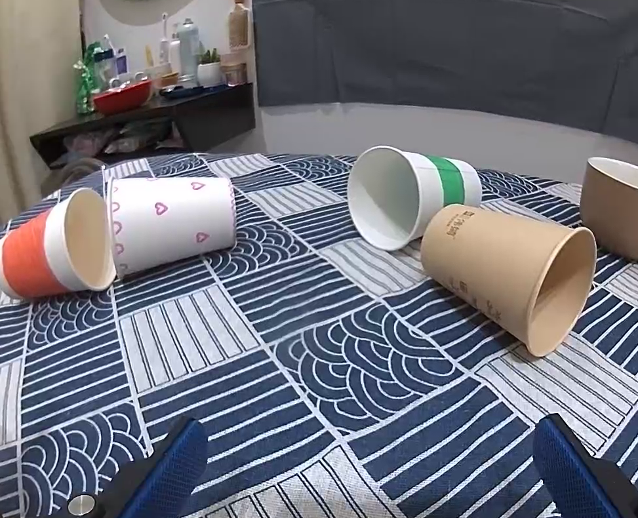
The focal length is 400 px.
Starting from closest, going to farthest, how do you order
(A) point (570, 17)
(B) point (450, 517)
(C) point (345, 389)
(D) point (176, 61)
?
(B) point (450, 517) < (C) point (345, 389) < (A) point (570, 17) < (D) point (176, 61)

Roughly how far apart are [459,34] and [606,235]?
0.747m

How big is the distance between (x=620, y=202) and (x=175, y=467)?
33.2cm

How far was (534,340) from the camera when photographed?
0.189 m

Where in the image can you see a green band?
(448, 181)

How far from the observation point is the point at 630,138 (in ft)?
2.482

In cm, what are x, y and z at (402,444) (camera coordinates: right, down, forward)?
(3.3, 7.5, 14.8)

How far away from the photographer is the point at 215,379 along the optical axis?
0.619 feet

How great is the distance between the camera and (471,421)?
0.509ft

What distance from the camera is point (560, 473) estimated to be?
0.080 m

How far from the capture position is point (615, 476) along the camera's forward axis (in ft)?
0.207

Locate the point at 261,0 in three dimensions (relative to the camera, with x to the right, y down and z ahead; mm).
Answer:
(-172, -704, 928)

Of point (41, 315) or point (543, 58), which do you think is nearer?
point (41, 315)

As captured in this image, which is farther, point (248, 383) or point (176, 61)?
point (176, 61)

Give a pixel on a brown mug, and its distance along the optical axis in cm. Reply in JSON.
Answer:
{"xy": [635, 212], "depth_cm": 24.2}

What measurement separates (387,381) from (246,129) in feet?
3.349

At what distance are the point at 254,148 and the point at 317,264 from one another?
3.103 feet

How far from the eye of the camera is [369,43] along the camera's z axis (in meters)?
0.896

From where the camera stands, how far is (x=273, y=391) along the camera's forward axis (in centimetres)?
18.0

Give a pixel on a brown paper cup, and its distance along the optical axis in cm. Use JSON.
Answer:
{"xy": [509, 270], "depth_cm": 17.4}
